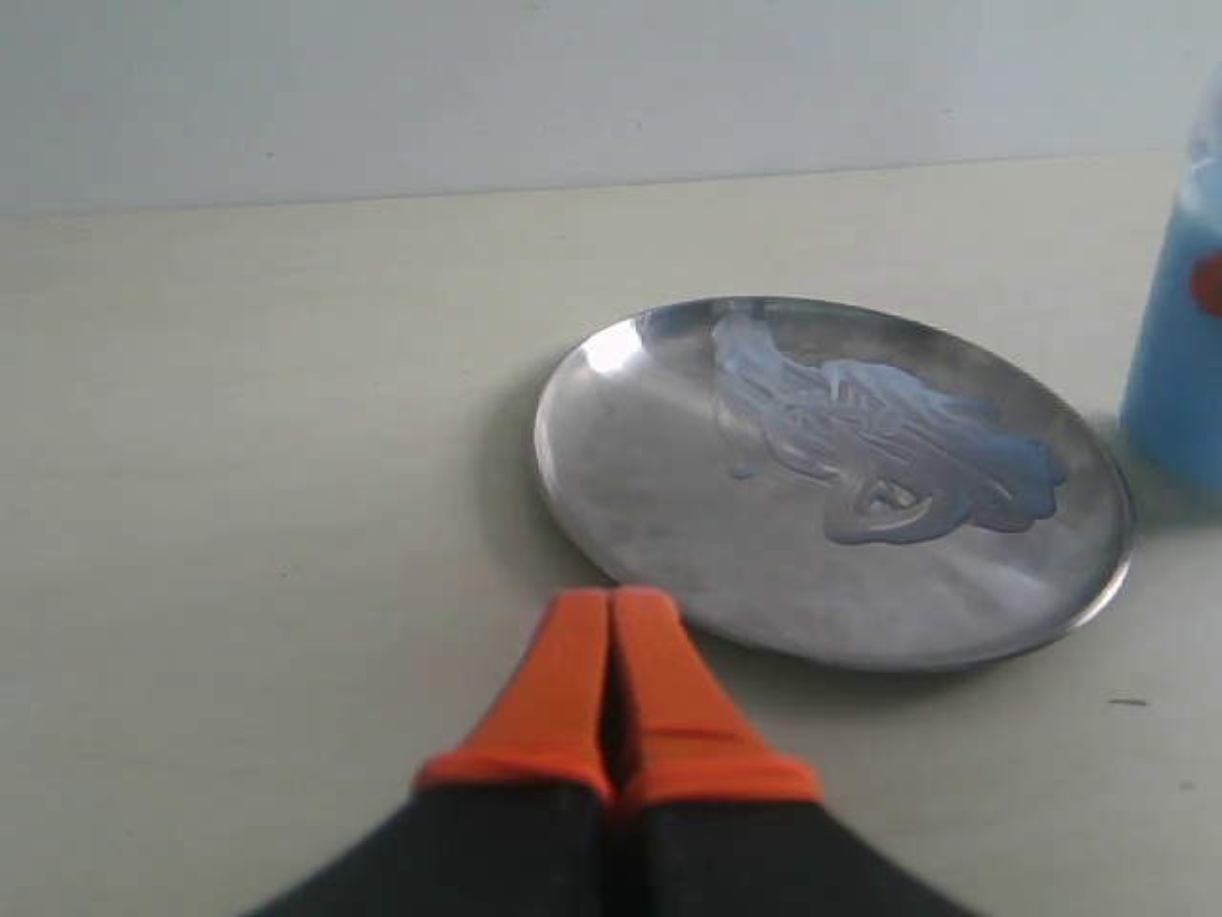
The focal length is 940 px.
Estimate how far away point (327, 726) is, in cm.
30.1
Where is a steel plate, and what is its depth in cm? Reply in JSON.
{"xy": [650, 497], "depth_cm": 39.3}
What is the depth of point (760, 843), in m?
0.068
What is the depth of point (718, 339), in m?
0.491
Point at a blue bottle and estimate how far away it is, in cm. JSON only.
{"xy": [1182, 325], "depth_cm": 38.4}
